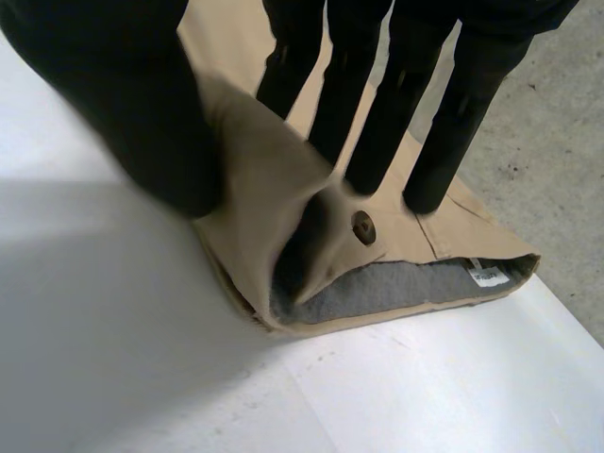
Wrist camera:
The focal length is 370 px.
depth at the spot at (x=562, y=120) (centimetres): 51.2
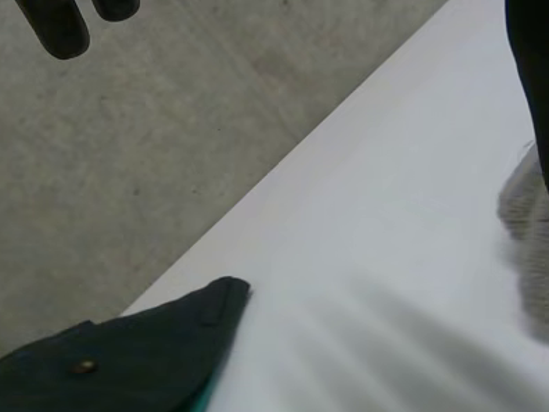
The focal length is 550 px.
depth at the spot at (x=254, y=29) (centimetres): 69.6
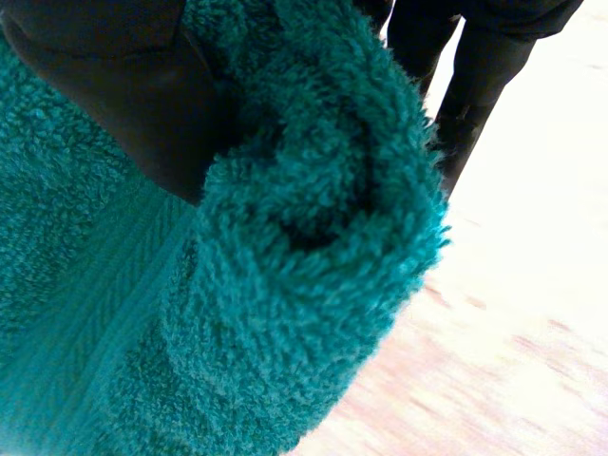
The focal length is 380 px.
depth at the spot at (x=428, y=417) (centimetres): 44.7
